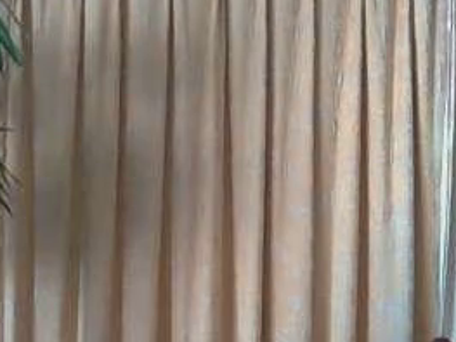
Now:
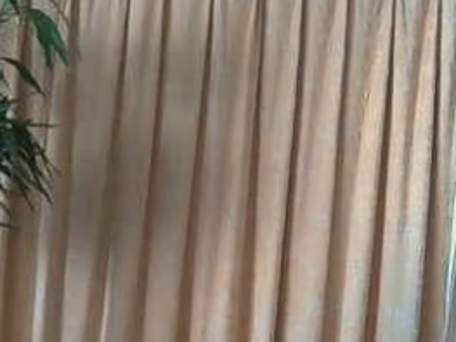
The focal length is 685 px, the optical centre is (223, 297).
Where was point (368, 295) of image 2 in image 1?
[357, 291]
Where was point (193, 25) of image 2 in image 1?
[153, 17]
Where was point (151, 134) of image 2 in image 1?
[116, 135]
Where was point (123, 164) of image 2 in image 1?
[89, 168]
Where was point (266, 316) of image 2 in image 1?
[251, 320]
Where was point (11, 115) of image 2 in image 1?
out of view
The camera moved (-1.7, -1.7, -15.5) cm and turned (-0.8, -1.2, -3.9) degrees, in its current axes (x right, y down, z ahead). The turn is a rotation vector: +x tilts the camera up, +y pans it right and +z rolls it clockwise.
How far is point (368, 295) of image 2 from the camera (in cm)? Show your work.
In image 1: (357, 291)
Lens distortion: small
Without the rotation = (357, 291) rotated by (0.8, 1.2, 3.9) degrees = (372, 291)
Parallax in x = 372 - 368 = 4 px, too small to triangulate
Estimated depth ~ 257.1 cm
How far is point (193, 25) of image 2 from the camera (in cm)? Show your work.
In image 1: (153, 17)
Lens distortion: small
Without the rotation = (153, 17) rotated by (0.8, 1.2, 3.9) degrees = (187, 3)
Parallax in y = 3 - 25 = -22 px
Pixels from centre = 3 - 297 = -294 px
Depth = (focal length * move down - pixels from centre * move ahead) / parallax = (685 * (-1.7) - (-294) * (-15.5)) / (-22) = (-1164.5 - 4557) / (-22) = -5721.5 / (-22) = 260.1 cm
